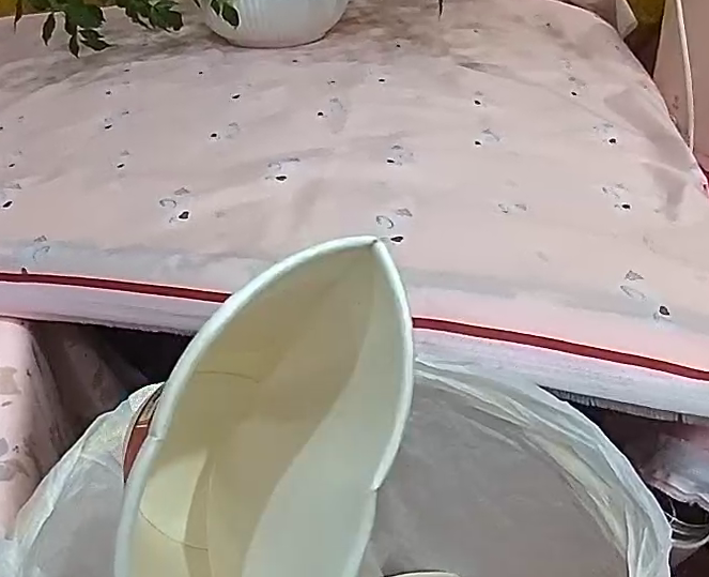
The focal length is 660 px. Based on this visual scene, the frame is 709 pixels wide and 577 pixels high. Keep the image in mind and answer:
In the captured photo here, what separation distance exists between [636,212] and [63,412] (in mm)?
380

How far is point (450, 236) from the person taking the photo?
35.0cm

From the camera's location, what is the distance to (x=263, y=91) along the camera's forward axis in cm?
53.7

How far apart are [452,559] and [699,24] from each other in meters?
0.545

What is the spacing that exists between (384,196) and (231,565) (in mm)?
308

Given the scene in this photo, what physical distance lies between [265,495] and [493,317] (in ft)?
0.695

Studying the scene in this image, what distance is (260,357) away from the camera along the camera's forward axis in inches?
4.12

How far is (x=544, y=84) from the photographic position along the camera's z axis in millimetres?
573

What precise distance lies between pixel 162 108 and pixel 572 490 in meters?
0.428

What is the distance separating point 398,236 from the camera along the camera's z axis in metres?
0.349

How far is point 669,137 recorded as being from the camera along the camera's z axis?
0.482 meters

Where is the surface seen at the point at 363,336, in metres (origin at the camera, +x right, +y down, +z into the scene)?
(0.001, 0.008, 0.112)

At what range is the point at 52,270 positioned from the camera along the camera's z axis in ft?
1.097

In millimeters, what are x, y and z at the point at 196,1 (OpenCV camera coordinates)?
(-143, -297, 616)

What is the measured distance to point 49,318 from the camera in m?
0.344

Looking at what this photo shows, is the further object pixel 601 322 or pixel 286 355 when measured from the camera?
pixel 601 322

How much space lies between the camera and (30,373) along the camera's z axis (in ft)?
1.091

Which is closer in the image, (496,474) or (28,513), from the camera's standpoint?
(28,513)

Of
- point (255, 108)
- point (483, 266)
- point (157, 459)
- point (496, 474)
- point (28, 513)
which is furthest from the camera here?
point (255, 108)

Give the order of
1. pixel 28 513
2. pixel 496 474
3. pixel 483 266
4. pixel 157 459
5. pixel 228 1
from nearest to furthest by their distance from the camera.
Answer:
pixel 157 459
pixel 28 513
pixel 496 474
pixel 483 266
pixel 228 1

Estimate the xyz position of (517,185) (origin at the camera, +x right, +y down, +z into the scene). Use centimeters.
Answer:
(10.3, -6.7, 41.0)

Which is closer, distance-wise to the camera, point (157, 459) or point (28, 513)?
point (157, 459)

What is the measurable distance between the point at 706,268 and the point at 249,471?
1.054ft
